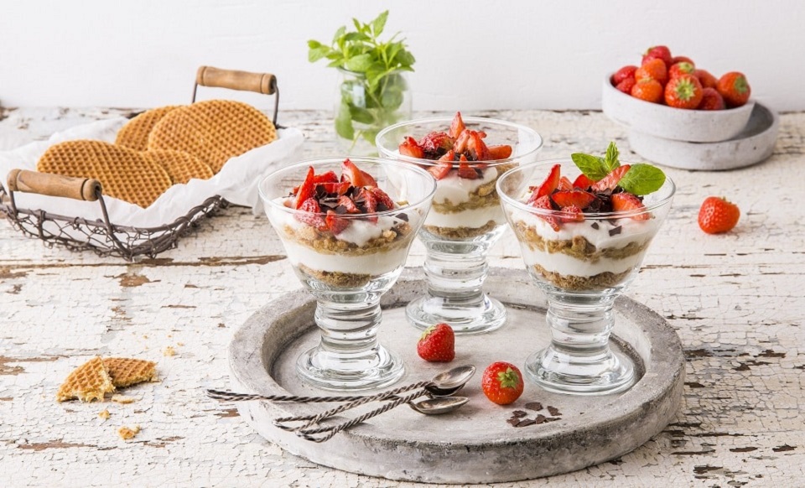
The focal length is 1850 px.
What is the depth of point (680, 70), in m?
1.567
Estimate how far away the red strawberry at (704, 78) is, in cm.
158.7
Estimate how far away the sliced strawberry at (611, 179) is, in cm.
111.4
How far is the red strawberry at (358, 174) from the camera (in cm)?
114.4
